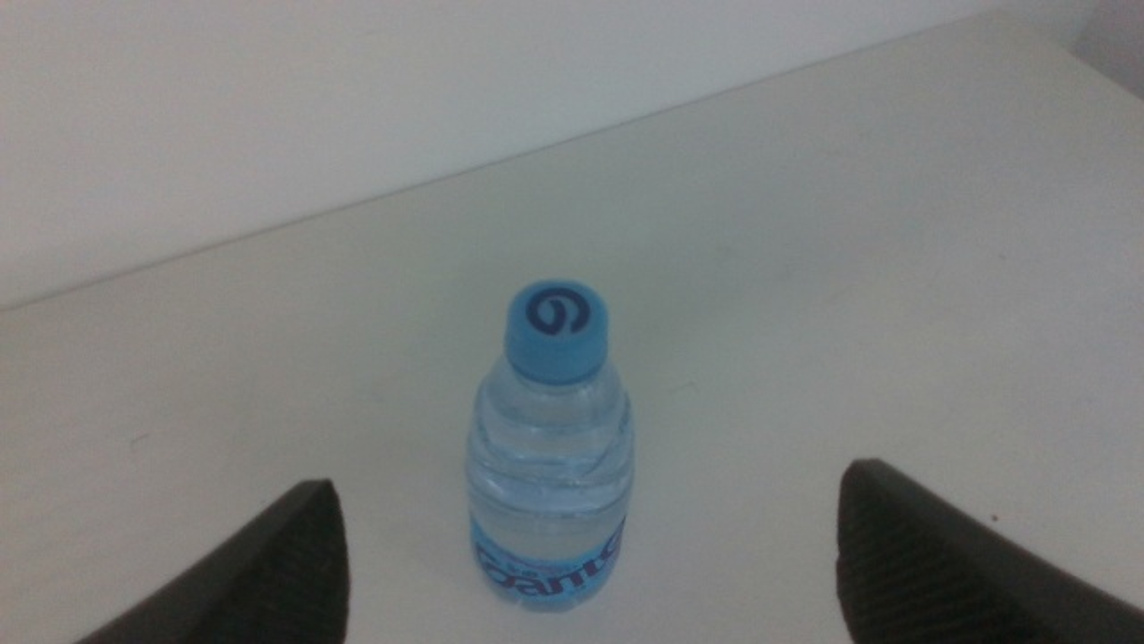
Would the gripper need to open wider for the blue cap at x=558, y=312 than for the bottle at x=549, y=466?
No.

If each were laid down on its own shelf, which would need the longer shelf, the bottle at x=549, y=466 or the blue cap at x=558, y=312?
The bottle.

